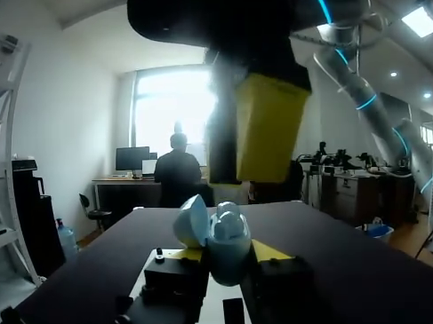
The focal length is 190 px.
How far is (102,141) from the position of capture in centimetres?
238.3

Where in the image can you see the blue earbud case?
(227, 246)

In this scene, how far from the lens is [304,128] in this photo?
286.3cm

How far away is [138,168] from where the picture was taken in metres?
2.336

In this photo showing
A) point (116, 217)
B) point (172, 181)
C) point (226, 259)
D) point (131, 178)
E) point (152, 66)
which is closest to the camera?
point (226, 259)

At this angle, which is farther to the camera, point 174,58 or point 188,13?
point 174,58

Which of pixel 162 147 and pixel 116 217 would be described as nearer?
pixel 116 217

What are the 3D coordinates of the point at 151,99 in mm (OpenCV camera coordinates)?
(-1067, -1035, 2816)

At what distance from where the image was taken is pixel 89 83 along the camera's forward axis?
1958mm

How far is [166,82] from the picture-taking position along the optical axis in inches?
110.15

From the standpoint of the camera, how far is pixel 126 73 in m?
2.740

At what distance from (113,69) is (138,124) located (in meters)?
1.083

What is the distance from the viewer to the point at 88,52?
1783mm

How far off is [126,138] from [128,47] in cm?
142.8

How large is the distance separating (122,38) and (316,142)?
322.8 cm

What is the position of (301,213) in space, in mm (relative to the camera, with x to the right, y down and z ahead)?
(279, 170, 559)

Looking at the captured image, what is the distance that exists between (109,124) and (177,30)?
118.37 inches

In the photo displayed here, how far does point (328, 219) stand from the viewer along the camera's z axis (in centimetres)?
47.6
